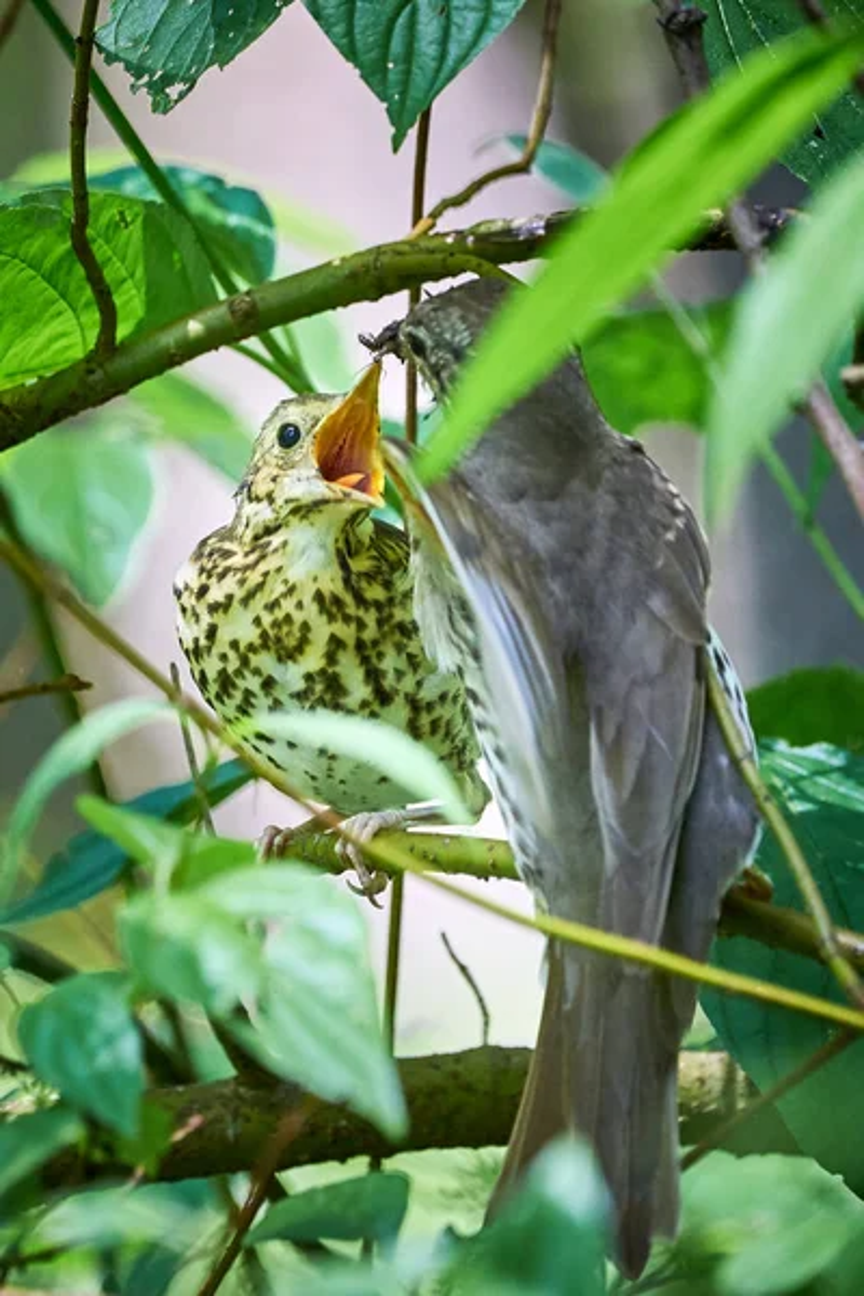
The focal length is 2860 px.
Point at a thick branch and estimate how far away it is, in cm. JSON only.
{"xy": [428, 1091], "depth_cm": 73.9}
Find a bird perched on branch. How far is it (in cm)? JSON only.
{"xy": [588, 737], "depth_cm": 59.0}
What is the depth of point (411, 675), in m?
0.781
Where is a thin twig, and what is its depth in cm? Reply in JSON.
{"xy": [415, 290], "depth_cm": 70.9}
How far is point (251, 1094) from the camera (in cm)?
72.0
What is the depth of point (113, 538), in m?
0.789
